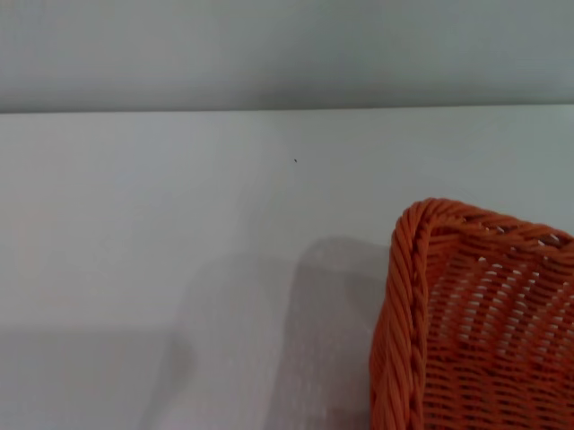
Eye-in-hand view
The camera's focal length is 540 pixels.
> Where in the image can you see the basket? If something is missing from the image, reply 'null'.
(466, 313)
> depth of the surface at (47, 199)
Approximately 36.3 centimeters.
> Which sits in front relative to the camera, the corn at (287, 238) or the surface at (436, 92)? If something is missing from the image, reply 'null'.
null
